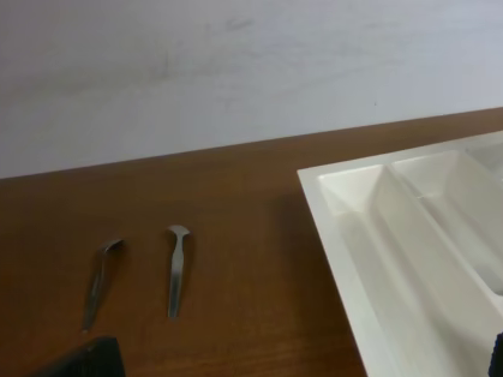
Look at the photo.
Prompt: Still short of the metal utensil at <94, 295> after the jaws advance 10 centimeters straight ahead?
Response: Yes

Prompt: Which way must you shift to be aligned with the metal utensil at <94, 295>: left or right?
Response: Left

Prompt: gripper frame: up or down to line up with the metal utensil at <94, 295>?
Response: Down

